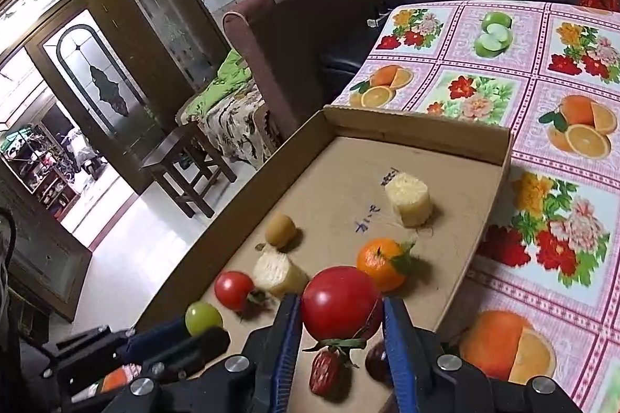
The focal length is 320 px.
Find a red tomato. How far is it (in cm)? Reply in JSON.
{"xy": [341, 298], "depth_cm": 11.3}
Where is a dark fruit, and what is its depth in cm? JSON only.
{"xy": [376, 361], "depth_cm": 16.6}
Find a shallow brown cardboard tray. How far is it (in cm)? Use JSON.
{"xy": [327, 175], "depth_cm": 31.7}
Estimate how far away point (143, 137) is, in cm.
254.7
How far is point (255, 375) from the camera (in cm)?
7.7
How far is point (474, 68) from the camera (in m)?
0.329
